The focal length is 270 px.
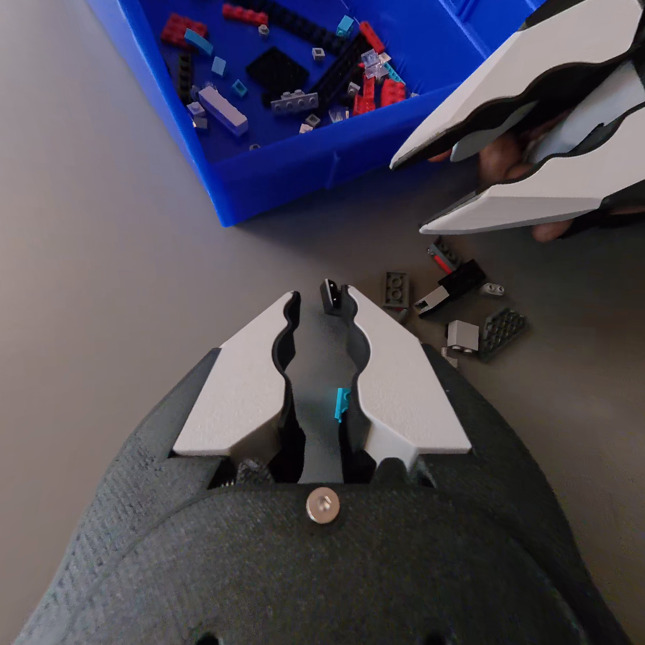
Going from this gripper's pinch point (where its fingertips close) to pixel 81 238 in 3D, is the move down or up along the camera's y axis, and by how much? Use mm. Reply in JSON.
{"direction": "up", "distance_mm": 28}

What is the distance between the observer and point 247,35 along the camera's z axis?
199 mm

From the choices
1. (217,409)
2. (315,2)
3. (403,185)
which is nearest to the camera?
(217,409)

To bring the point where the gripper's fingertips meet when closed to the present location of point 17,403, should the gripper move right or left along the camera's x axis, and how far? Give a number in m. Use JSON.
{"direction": "left", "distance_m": 0.136}

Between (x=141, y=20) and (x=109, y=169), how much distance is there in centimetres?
12.0

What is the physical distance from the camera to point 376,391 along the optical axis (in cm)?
7.8

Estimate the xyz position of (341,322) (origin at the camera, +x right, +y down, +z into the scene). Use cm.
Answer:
(1.2, 0.0, 16.4)

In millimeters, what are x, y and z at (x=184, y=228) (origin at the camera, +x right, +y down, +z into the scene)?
(-80, -54, 157)

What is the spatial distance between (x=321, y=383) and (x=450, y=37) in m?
0.244

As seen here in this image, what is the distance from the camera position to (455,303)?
7.29 inches

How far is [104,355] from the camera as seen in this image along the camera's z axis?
13.2cm

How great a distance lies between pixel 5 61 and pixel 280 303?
0.222 metres

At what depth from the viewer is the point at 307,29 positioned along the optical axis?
0.205m

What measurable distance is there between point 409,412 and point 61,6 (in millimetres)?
314

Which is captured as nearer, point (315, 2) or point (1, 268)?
point (1, 268)

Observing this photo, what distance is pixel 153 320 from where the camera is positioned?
14.1 cm

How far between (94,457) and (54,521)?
0.026 meters

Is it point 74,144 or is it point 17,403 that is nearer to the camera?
point 17,403

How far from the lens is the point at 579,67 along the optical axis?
0.104 metres

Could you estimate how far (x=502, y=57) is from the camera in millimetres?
104

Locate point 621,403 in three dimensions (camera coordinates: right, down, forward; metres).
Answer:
(0.216, 0.059, 0.195)

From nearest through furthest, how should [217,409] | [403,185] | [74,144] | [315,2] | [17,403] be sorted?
[217,409] < [17,403] < [74,144] < [403,185] < [315,2]

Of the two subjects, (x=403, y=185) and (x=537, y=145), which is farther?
(x=403, y=185)

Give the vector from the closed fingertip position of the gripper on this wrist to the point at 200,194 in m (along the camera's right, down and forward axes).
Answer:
(-0.074, -0.062, 0.012)

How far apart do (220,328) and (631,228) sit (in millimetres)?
363

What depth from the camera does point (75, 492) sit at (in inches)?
4.61

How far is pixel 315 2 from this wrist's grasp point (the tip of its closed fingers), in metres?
0.257
